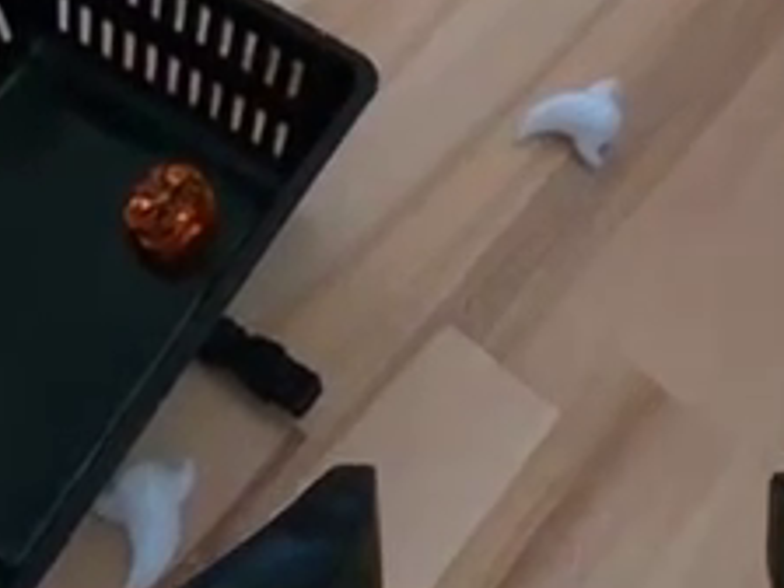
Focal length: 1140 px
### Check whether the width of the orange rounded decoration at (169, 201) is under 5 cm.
yes

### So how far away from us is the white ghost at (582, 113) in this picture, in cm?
34.6 cm

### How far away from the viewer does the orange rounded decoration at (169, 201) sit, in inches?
12.1 in

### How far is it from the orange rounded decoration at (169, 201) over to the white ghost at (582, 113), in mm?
125 mm

